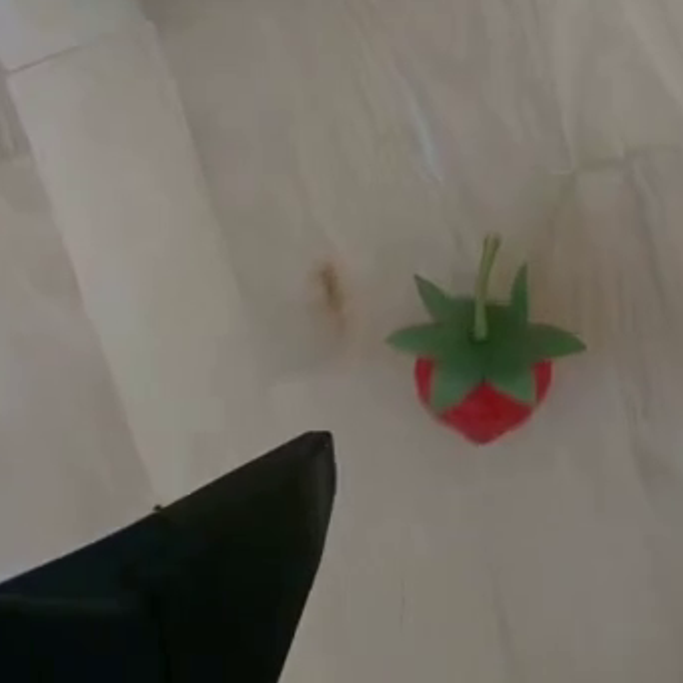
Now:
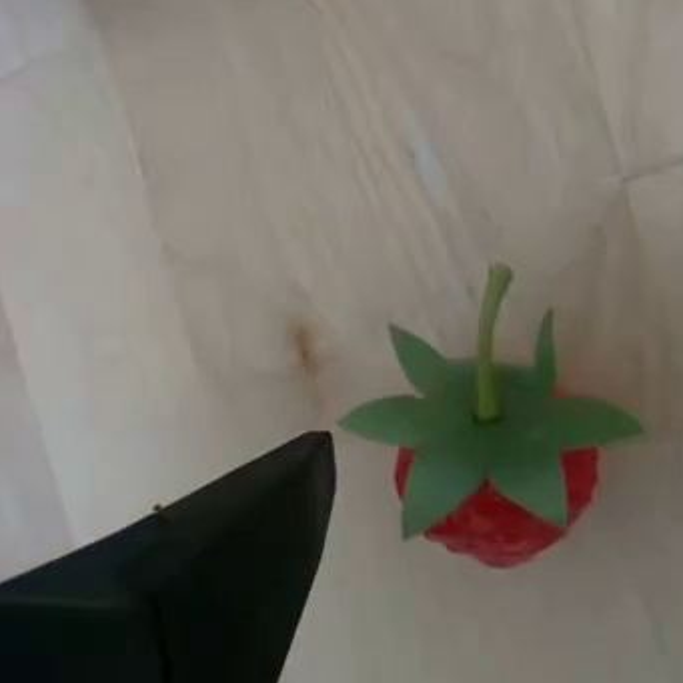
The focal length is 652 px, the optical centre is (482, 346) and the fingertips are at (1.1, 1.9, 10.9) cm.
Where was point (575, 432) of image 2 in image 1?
[541, 349]
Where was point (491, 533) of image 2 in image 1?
[483, 416]
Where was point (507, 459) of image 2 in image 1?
[496, 367]
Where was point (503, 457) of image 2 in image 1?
[493, 366]
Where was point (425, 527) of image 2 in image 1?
[438, 413]
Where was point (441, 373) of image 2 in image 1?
[449, 308]
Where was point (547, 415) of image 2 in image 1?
[522, 337]
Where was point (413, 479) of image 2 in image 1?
[438, 378]
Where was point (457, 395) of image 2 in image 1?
[459, 322]
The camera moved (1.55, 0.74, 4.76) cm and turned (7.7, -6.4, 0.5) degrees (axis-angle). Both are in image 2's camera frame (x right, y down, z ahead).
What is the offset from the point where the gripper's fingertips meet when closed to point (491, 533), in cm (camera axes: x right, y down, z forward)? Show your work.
In image 1: (483, 416)
Lens distortion: small
Without the rotation = (483, 416) rotated by (-7.7, 6.4, -0.5) degrees = (558, 507)
Shift in x = 558 - 491 = 67 px
Pixels from centre = 558 - 482 = 76 px
Depth = (focal length × move right - pixels from centre × move ahead) / shift = (652 × 1.55 - 76 × 4.76) / 67 = (1010.6 - 361.76) / 67 = 648.84 / 67 = 9.7 cm
Right of the camera = (x - centre x) × depth / focal length = (491 - 482) × 9.7 / 652 = 0.1 cm
Down from the camera = (y - centre y) × depth / focal length = (533 - 346) × 9.7 / 652 = 2.8 cm
Offset = (right, down, depth) - fingertips = (0.1, 2.8, 9.7) - (1.1, 1.9, 10.9) = (-1.0, 0.9, -1.2) cm
Between the fingers? yes
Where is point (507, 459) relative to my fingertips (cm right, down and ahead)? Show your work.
In image 1: (496, 367)
Lens distortion: small
Without the rotation = (496, 367) rotated by (-7.7, 6.4, -0.5) degrees = (571, 456)
Shift in x = 571 - 507 = 64 px
Pixels from centre = 571 - 482 = 89 px
Depth = (focal length × move right - pixels from centre × move ahead) / shift = (652 × 1.55 - 89 × 4.76) / 64 = (1010.6 - 423.64) / 64 = 586.96 / 64 = 9.2 cm
Right of the camera = (x - centre x) × depth / focal length = (507 - 482) × 9.2 / 652 = 0.4 cm
Down from the camera = (y - centre y) × depth / focal length = (459 - 346) × 9.2 / 652 = 1.6 cm
Offset = (right, down, depth) - fingertips = (0.4, 1.6, 9.2) - (1.1, 1.9, 10.9) = (-0.7, -0.3, -1.7) cm
Between the fingers? yes
